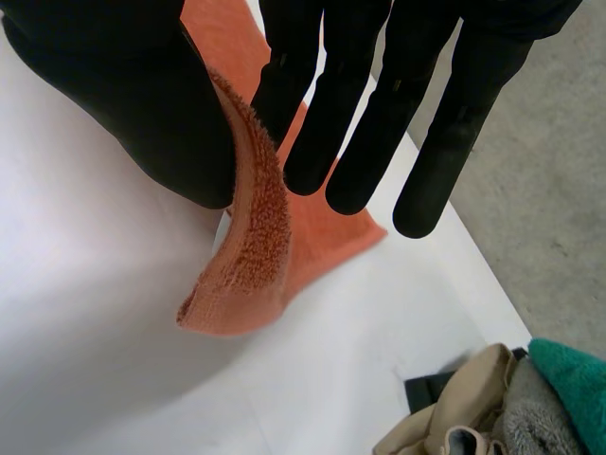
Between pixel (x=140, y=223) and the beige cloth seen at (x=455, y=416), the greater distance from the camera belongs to the beige cloth seen at (x=455, y=416).
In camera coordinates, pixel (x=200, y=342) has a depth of 24.1 centimetres.
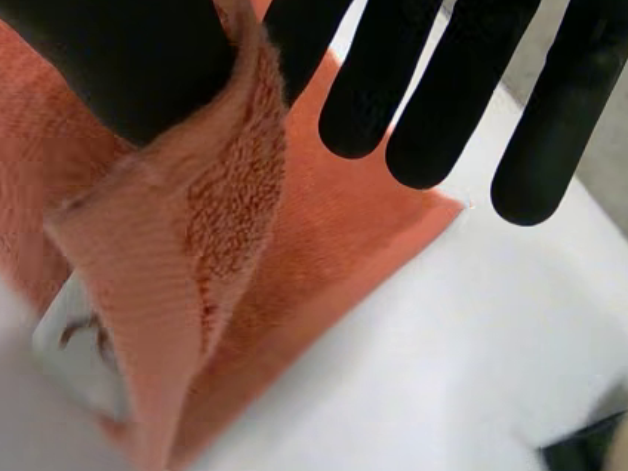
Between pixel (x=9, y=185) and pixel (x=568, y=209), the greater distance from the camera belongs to pixel (x=568, y=209).
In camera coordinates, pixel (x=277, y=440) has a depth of 21.9 centimetres.
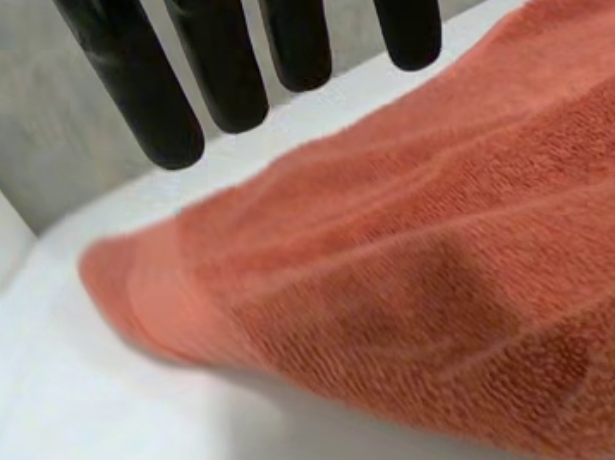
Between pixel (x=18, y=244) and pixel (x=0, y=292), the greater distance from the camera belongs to pixel (x=18, y=244).
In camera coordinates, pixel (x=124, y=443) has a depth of 26.1 centimetres.
